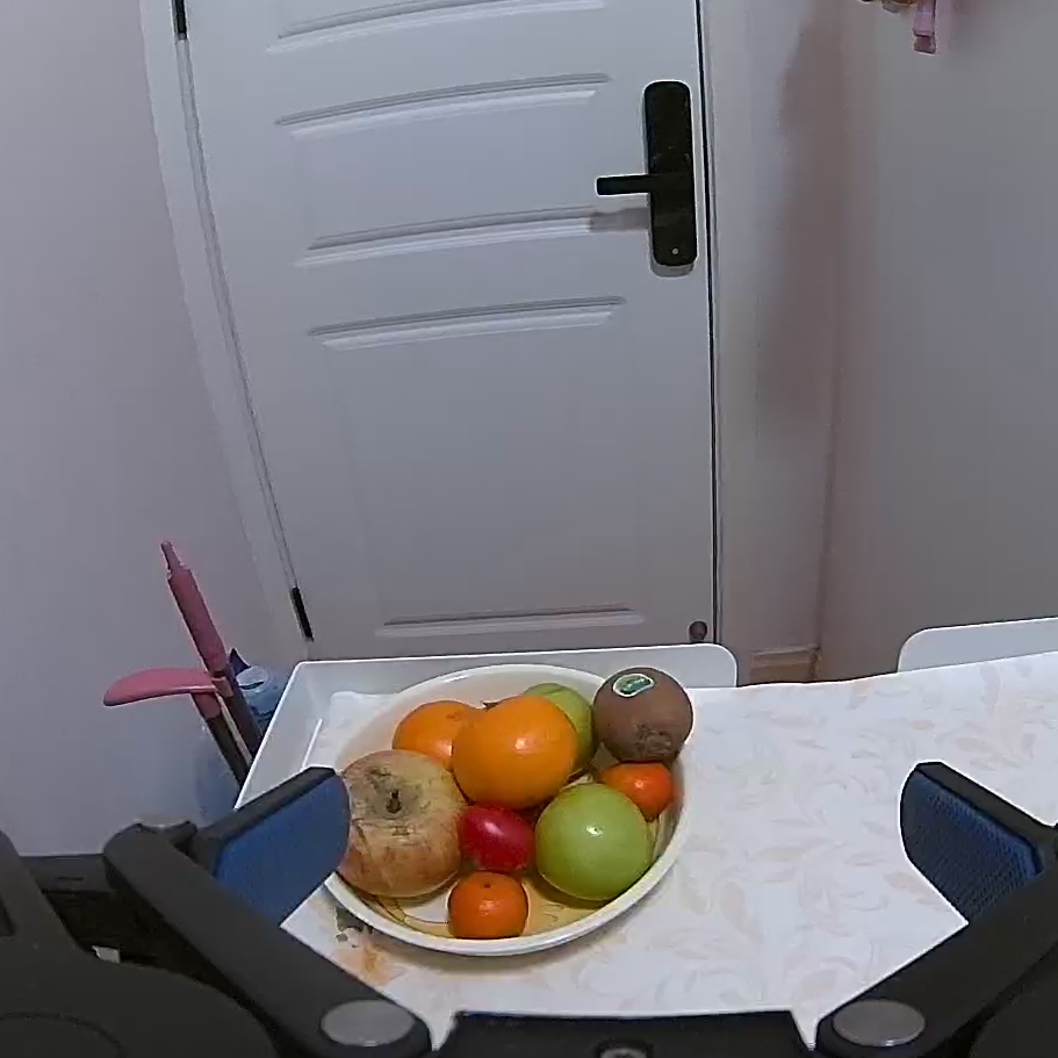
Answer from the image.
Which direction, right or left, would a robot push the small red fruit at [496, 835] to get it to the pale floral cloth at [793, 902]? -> right
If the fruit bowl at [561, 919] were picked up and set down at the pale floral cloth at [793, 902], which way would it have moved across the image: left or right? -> right
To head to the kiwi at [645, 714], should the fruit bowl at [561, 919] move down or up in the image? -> up
